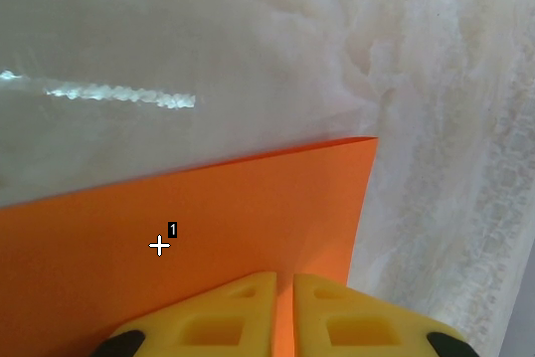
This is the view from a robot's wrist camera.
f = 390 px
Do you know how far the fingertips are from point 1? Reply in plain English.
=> Approximately 3.8 cm.
